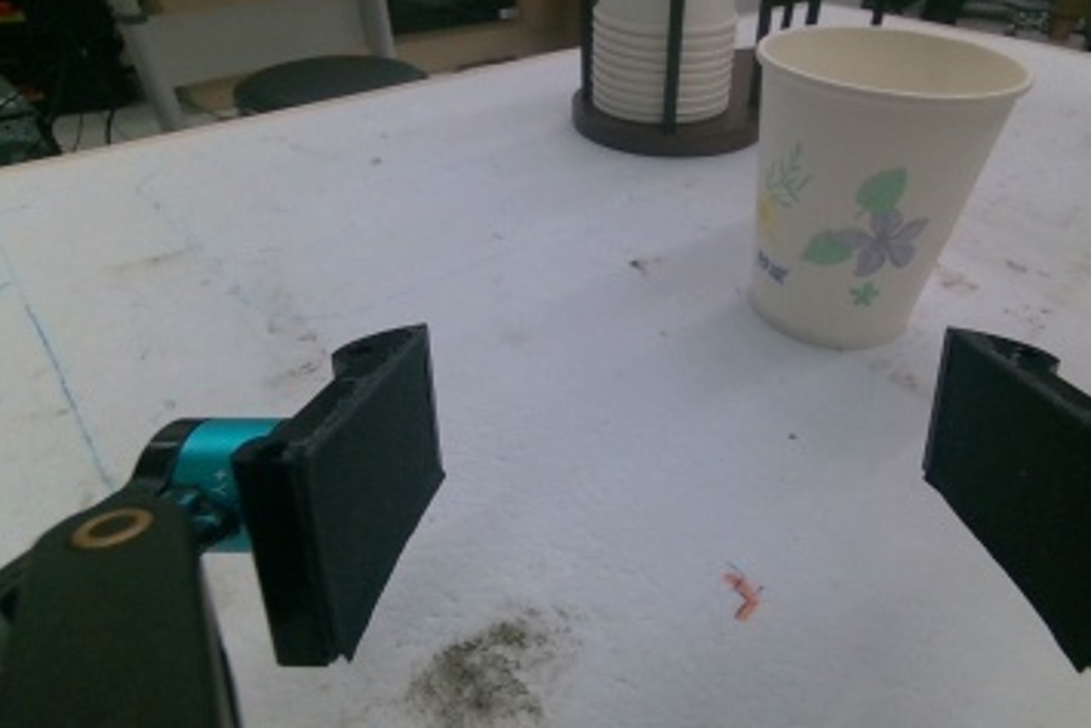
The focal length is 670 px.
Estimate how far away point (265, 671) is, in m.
0.125
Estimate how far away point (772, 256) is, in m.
0.206
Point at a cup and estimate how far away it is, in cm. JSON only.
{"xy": [883, 99], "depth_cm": 16.0}
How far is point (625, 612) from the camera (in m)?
0.137
